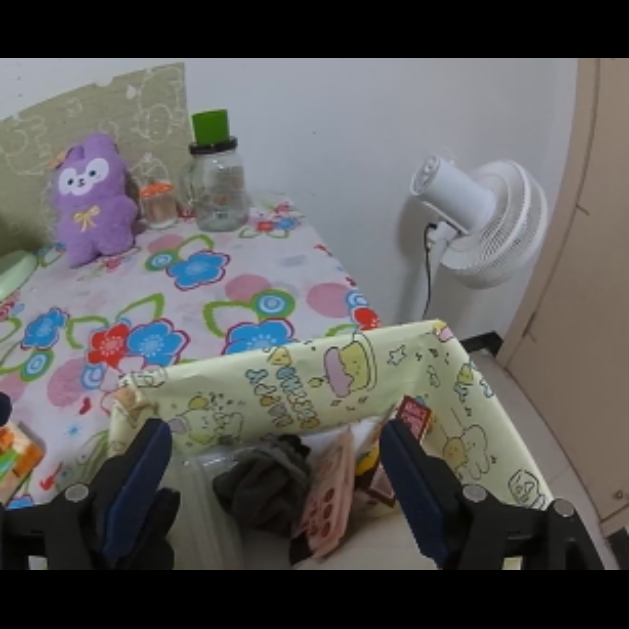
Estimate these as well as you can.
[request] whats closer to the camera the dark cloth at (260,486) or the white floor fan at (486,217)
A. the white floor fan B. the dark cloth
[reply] B
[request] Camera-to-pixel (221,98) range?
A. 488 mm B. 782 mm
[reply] A
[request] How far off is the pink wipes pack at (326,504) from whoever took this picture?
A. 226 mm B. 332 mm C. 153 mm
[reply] C
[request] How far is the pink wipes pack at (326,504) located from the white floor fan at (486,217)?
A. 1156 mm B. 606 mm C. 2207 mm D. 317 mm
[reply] B
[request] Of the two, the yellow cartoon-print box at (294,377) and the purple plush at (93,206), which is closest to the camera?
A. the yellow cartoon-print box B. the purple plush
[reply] A
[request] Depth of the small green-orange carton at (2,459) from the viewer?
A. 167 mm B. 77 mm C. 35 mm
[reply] A
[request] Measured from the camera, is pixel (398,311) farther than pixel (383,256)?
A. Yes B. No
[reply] A
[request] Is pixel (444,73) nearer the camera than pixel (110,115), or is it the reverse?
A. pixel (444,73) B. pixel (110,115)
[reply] B
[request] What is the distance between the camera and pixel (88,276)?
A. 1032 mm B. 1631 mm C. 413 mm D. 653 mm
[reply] C
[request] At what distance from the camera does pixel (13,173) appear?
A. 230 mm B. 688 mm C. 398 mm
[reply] C
